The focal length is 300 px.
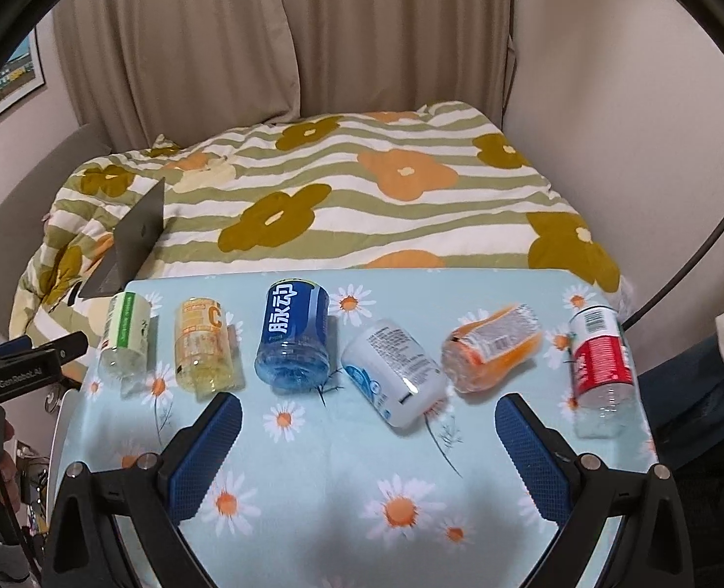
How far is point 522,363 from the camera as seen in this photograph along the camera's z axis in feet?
0.897

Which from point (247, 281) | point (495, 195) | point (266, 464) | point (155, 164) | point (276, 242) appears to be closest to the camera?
point (266, 464)

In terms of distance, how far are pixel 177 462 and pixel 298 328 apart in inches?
7.23

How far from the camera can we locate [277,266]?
1.997 feet

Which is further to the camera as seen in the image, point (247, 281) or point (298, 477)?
point (247, 281)

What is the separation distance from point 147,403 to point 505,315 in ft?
1.270

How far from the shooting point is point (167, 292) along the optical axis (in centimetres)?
35.9

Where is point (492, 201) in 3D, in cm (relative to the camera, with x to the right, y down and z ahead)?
(34.0, -24.7, 71.1)

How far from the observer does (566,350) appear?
278 mm

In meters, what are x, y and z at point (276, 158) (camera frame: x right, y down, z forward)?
(-0.302, -0.481, 0.964)

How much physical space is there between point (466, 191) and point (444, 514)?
0.766 metres

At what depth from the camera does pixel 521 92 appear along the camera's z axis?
0.968 m

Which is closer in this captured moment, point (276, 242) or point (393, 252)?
point (393, 252)

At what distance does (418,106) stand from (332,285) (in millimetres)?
1405

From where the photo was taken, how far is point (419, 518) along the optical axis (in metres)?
0.193

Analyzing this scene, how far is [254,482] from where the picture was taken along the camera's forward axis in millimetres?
216

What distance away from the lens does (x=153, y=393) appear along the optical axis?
0.882 feet

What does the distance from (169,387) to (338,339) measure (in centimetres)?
20.1

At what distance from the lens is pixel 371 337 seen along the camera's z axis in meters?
0.238

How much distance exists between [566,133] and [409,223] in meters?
0.748

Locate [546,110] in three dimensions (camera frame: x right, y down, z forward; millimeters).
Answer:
(709, -730, 849)

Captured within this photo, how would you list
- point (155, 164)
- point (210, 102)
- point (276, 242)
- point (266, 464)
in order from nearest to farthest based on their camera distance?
point (266, 464) < point (276, 242) < point (155, 164) < point (210, 102)

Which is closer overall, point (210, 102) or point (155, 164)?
point (155, 164)
